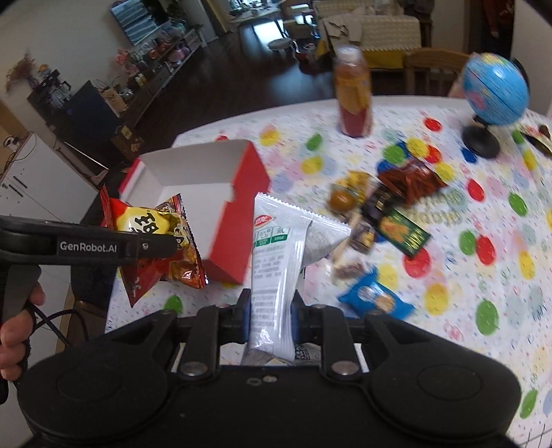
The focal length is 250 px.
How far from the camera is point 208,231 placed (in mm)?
472

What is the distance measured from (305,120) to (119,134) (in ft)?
6.876

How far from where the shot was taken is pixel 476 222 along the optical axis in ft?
1.059

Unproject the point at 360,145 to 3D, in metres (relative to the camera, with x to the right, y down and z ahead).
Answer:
(0.177, -0.176, 0.467)

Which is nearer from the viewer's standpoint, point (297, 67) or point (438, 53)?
point (438, 53)

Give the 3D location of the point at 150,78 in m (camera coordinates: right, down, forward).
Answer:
(-1.444, -1.879, 2.430)

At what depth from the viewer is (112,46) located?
2014mm

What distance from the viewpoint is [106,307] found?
1.713 ft

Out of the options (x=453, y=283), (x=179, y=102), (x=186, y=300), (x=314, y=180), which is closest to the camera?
(x=453, y=283)

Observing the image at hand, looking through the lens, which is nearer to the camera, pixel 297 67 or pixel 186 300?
pixel 186 300

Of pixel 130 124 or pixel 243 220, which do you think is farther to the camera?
pixel 130 124

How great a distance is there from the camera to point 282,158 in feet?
1.661

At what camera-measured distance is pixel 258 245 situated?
143mm

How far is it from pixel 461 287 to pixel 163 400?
39.1cm

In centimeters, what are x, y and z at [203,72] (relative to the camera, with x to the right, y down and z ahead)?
(-86.7, -210.4, 277.4)

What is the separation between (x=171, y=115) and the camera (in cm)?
234.4

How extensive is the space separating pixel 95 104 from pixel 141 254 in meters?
2.447

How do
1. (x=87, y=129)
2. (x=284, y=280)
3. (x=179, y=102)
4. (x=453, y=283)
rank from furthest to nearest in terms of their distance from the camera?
(x=179, y=102) → (x=87, y=129) → (x=453, y=283) → (x=284, y=280)

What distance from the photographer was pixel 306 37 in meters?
2.237

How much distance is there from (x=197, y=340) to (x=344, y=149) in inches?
18.86

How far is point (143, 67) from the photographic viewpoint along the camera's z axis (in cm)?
237.4

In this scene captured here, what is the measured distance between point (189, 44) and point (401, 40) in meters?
3.248

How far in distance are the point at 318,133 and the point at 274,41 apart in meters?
2.658
